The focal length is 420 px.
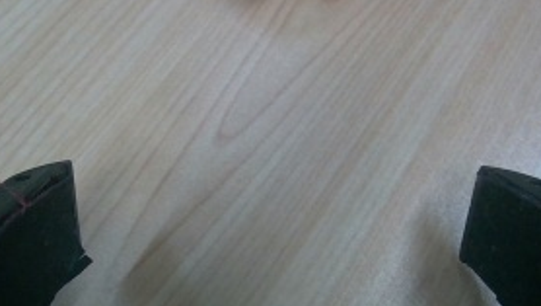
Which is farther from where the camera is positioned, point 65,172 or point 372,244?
point 372,244

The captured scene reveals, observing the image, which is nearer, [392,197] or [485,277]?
[485,277]

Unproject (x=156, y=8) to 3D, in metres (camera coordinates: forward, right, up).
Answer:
(0.146, -0.040, 0.050)

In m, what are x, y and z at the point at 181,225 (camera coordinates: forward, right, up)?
(0.111, -0.024, -0.019)

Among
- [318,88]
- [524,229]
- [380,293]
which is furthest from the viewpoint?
[318,88]

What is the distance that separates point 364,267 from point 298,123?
0.043 m

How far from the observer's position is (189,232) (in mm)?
110

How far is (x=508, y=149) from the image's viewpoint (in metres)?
0.115

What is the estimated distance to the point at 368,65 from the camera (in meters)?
0.130

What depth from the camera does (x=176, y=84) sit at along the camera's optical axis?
0.131m

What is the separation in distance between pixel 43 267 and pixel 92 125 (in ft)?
0.202

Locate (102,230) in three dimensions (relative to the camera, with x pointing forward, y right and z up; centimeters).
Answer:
(11.1, -4.6, -2.1)

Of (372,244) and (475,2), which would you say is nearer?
(372,244)

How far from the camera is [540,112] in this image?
120mm

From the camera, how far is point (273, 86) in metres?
0.128

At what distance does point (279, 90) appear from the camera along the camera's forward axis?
128 millimetres

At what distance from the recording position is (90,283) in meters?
0.105

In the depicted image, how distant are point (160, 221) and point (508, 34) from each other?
0.114 metres

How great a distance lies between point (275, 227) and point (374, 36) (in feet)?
0.221

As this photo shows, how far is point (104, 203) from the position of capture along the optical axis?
0.115m

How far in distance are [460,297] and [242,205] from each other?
5.6 cm

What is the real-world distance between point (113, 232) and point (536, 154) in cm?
11.2

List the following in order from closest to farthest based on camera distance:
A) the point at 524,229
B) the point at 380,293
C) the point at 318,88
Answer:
the point at 524,229 → the point at 380,293 → the point at 318,88
